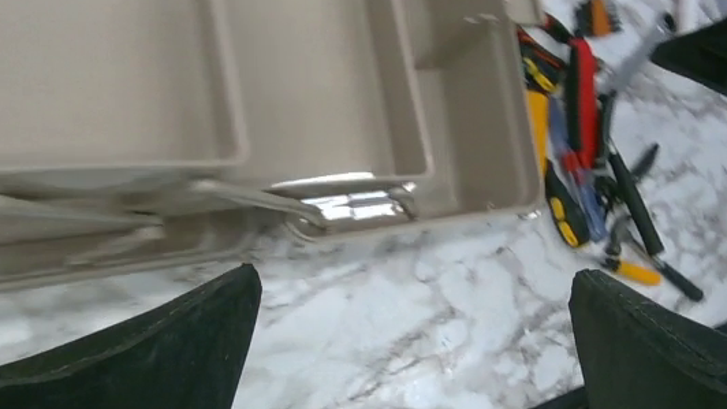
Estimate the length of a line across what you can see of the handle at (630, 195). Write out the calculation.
True size ≈ 12.8 cm
Edge pixels: (610, 151), (657, 253)
Apparent size = √((657 - 610)² + (253 - 151)²) = 112 px
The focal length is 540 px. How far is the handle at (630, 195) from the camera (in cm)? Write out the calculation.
Distance from the camera = focal length × true size / apparent size = 540 × 12.8 / 112 = 61.7 cm
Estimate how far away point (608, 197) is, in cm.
61.6
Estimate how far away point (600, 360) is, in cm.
12.2
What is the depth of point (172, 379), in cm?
10.1
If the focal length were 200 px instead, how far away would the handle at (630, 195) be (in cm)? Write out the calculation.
Distance from the camera = focal length × true size / apparent size = 200 × 12.8 / 112 = 22.9 cm
